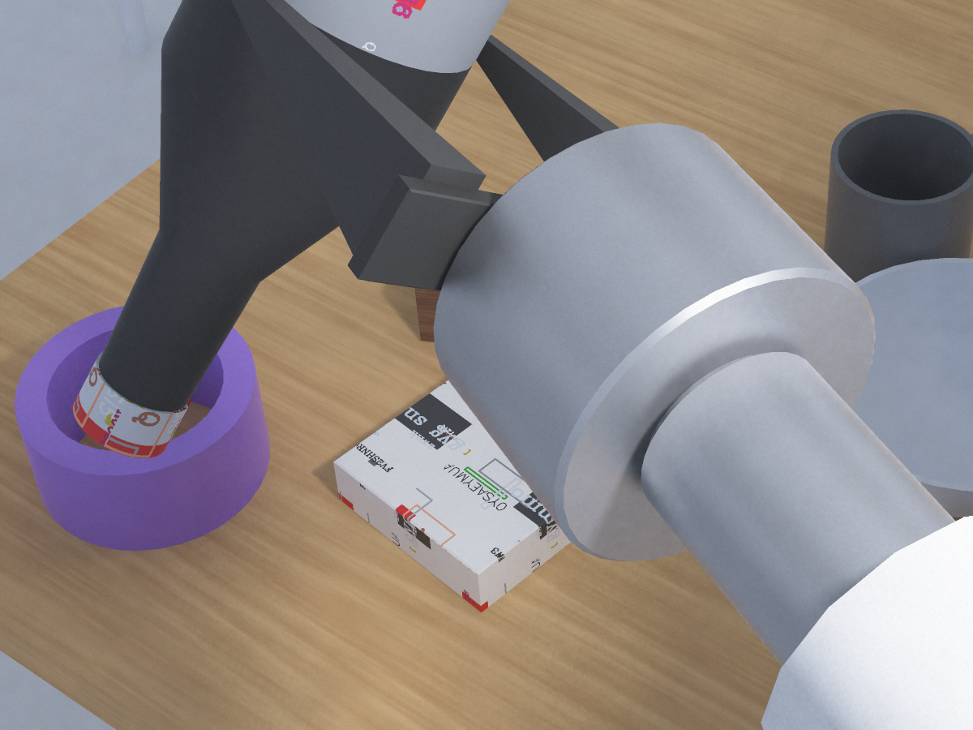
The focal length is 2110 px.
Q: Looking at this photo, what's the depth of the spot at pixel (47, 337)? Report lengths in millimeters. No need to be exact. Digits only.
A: 995
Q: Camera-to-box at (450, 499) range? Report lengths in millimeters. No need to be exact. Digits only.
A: 874
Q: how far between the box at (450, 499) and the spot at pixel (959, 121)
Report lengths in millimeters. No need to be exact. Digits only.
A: 366
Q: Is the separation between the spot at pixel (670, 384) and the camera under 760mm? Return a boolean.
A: true
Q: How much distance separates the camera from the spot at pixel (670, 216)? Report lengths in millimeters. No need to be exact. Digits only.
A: 437
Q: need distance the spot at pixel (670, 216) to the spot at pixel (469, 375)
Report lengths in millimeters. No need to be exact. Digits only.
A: 58
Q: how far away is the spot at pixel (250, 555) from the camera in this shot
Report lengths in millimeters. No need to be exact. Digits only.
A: 893
